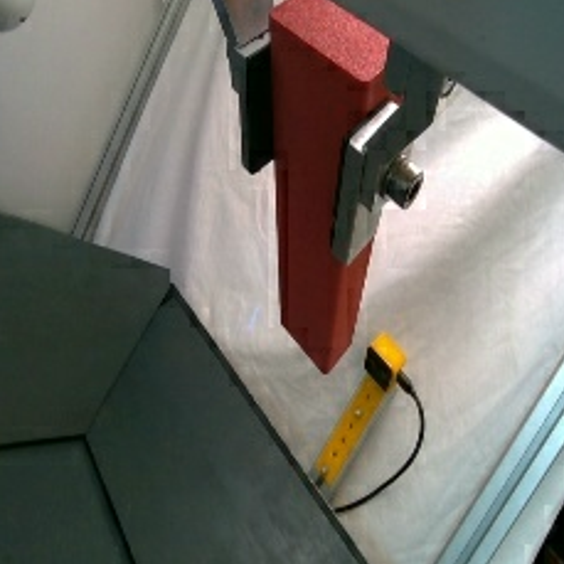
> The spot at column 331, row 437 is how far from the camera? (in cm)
56.0 cm
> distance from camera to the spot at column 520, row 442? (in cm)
43.8 cm
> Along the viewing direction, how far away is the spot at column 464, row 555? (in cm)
45.6 cm
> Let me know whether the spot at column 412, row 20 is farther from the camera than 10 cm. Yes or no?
no
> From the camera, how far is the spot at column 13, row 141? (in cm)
79.3 cm
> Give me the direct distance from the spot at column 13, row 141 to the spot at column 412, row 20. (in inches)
37.5 in
